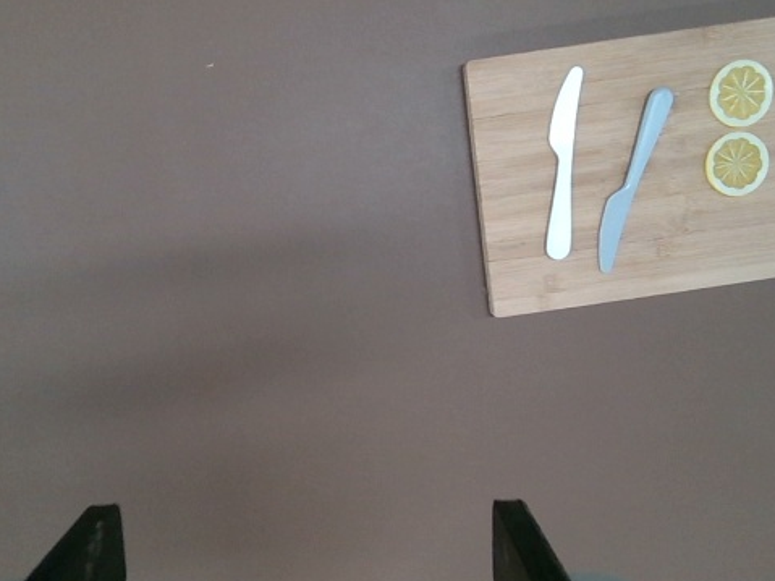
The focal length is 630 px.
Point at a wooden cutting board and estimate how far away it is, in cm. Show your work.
Location: (693, 237)
Edge pixels: (641, 36), (677, 290)
Apparent size = √((677 - 641)² + (290 - 36)²) = 257 px
Real size ≈ 23.7 cm
Depth = focal length · real size / apparent size = 630 · 23.7 / 257 = 58.1 cm
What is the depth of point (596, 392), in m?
0.62
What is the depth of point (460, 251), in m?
0.60
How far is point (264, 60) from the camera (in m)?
0.57
